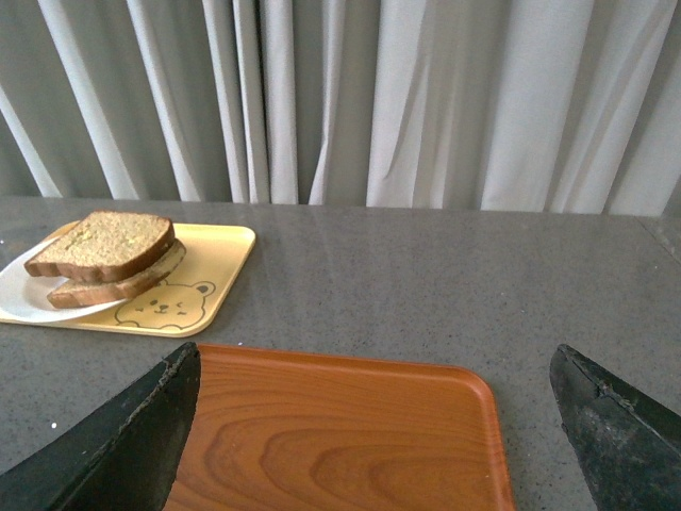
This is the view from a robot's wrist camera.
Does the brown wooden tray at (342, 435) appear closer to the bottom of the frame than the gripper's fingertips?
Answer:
yes
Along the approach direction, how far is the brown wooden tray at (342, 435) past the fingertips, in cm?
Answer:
15.5 centimetres
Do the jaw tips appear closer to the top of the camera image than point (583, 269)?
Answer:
no
